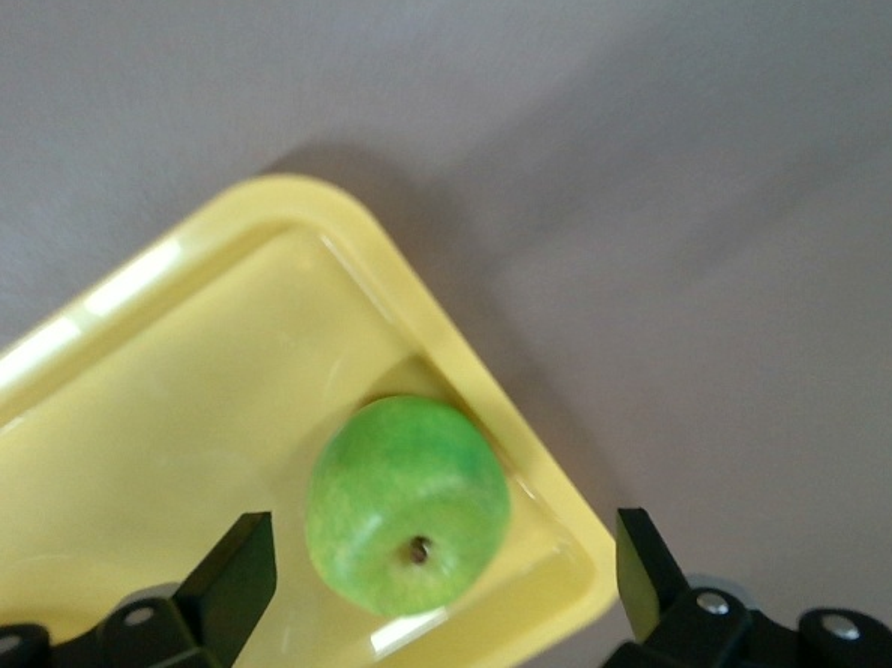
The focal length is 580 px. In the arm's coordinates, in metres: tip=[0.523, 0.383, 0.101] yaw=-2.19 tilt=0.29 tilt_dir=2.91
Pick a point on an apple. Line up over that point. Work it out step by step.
Apple: at (409, 502)
Spot straight below the gripper: (430, 361)
Offset right in the image: about -0.012 m
Offset up in the image: about -0.025 m
Image right, in the arm's axes = (cos(yaw), sin(yaw)) = (cos(-2.19), sin(-2.19)) = (-0.580, -0.814)
Image up, in the arm's axes = (-sin(yaw), cos(yaw)) = (0.814, -0.580)
Move = offset right * image right + offset up * image up = -0.012 * (-0.580, -0.814) + (-0.025) * (0.814, -0.580) = (-0.013, 0.024) m
Target = tip + move = (0.523, 0.383) + (-0.013, 0.024) = (0.510, 0.407) m
Length of the move = sqrt((-0.013)^2 + 0.024^2) = 0.027 m
Lined up to begin with (within 0.02 m)? 0.027 >= 0.02, so no
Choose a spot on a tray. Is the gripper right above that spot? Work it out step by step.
Tray: at (165, 413)
Spot straight below the gripper: (430, 361)
Offset right in the image: about -0.115 m
Offset up in the image: about -0.017 m
Image right, in the arm's axes = (cos(yaw), sin(yaw)) = (cos(-2.19), sin(-2.19)) = (-0.580, -0.814)
Image up, in the arm's axes = (-sin(yaw), cos(yaw)) = (0.814, -0.580)
Move = offset right * image right + offset up * image up = -0.115 * (-0.580, -0.814) + (-0.017) * (0.814, -0.580) = (0.053, 0.103) m
Target = tip + move = (0.523, 0.383) + (0.053, 0.103) = (0.576, 0.486) m
Length of the move = sqrt(0.053^2 + 0.103^2) = 0.116 m
Lined up (within 0.02 m)? 0.116 >= 0.02, so no
